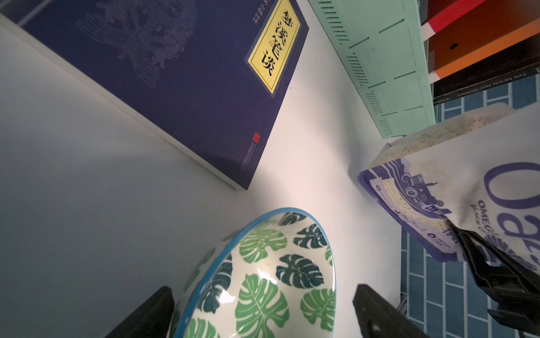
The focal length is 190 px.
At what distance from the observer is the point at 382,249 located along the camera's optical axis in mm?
414

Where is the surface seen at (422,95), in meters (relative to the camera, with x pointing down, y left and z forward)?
(-0.125, -0.246, 0.294)

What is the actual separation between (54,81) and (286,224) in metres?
0.13

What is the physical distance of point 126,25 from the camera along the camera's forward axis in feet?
0.30

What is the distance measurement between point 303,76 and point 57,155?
20.4cm

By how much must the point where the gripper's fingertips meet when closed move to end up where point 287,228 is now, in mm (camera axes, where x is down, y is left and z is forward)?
(-19, -17, 38)

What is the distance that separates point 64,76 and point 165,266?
96 millimetres

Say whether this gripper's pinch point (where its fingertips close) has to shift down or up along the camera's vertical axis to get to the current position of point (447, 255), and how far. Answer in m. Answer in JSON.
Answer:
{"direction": "down", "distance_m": 0.036}

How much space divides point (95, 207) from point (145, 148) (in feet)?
0.11

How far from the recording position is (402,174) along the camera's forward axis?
0.20 m

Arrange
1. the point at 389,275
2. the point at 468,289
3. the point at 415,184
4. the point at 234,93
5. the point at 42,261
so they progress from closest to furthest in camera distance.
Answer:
the point at 42,261 → the point at 234,93 → the point at 415,184 → the point at 389,275 → the point at 468,289

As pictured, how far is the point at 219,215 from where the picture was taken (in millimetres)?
133

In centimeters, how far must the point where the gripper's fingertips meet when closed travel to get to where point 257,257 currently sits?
4.8

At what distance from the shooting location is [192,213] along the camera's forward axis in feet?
0.39

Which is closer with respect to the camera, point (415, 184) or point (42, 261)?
point (42, 261)

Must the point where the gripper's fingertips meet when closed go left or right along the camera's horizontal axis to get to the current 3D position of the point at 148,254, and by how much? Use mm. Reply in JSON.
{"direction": "left", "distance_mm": 62}

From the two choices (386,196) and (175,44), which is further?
(386,196)

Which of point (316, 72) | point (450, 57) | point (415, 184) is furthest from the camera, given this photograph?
point (450, 57)

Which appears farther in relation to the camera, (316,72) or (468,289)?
(468,289)

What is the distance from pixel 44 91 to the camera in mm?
76

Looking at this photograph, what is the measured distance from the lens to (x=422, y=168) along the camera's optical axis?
184 millimetres

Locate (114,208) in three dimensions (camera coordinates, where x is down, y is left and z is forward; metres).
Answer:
(0.012, 0.072, 0.091)

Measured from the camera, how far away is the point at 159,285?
0.10 metres

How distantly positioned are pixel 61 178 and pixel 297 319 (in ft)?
0.53

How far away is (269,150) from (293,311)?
4.79 inches

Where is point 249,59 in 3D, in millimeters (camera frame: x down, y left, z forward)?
(-87, 11, 145)

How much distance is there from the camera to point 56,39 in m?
0.08
